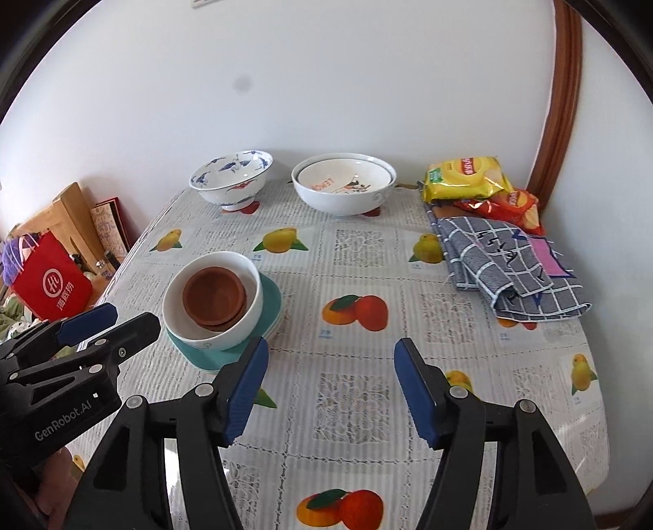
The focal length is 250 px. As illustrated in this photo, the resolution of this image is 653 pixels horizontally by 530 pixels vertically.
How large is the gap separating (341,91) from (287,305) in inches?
17.42

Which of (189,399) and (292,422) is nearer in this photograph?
(189,399)

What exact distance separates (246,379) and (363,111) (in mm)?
547

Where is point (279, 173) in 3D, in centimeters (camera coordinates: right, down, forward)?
(-12.7, -25.3, 56.3)

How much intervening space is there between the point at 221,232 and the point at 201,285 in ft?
0.675

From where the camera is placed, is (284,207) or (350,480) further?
(284,207)

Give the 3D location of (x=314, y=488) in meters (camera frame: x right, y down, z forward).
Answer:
(-0.017, 0.204, 0.181)

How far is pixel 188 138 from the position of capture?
1.588 feet

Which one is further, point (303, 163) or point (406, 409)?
point (303, 163)

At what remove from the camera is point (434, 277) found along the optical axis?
35.6 centimetres

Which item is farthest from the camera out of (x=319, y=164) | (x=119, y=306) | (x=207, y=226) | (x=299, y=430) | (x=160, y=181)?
(x=160, y=181)

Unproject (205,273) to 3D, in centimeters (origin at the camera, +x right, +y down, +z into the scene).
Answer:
(-14.7, -0.5, 26.6)

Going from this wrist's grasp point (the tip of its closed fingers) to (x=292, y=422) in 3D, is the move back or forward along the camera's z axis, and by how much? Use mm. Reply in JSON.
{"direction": "forward", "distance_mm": 100}

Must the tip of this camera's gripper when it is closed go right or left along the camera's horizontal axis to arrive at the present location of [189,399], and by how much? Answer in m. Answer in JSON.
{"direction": "left", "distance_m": 0.048}

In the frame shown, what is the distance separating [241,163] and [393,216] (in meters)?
0.364

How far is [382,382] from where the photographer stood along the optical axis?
0.258 m

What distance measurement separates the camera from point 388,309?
0.320 meters

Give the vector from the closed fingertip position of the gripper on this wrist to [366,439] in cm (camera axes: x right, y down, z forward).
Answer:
(3.3, 12.5, 8.5)

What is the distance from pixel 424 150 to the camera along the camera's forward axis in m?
0.500

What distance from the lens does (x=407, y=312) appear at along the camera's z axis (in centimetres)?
31.6

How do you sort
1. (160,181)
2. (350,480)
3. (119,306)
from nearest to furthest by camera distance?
(350,480) → (119,306) → (160,181)

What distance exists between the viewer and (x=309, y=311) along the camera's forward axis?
321mm

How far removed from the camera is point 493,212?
16.34 inches

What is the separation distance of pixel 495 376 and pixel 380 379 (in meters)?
0.151

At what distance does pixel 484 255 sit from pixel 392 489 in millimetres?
305

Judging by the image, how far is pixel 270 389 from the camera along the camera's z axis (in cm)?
25.3

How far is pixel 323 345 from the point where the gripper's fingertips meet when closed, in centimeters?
16.6
